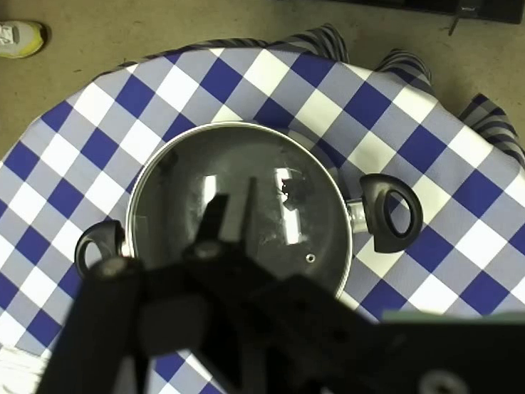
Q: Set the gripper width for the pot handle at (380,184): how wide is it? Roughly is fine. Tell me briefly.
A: roughly 6 cm
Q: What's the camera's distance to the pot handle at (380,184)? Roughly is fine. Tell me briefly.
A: It's 52 cm away.
